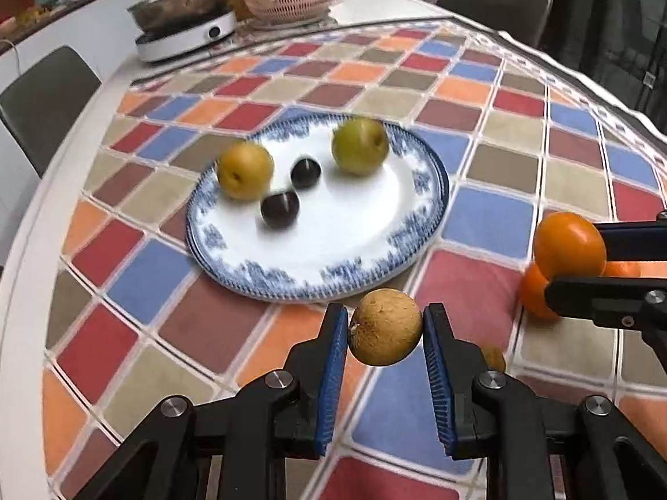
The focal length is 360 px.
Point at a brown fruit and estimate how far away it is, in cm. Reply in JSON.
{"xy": [385, 326], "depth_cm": 11.0}
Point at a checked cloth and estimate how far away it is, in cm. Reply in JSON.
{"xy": [510, 212], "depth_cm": 27.9}
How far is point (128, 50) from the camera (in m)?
1.351
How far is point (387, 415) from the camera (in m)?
0.173
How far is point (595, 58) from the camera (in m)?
1.224
